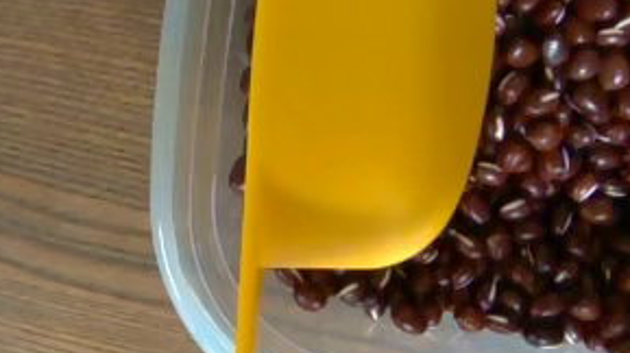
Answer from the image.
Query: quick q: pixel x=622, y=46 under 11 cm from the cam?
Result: no
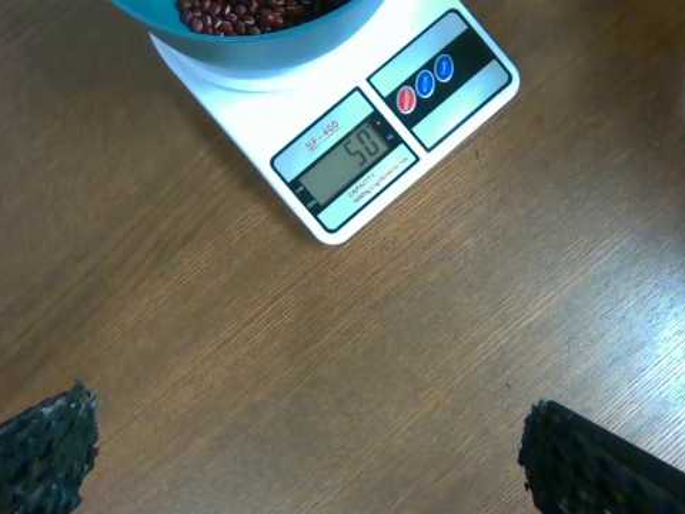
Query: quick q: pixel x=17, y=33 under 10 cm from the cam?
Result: no
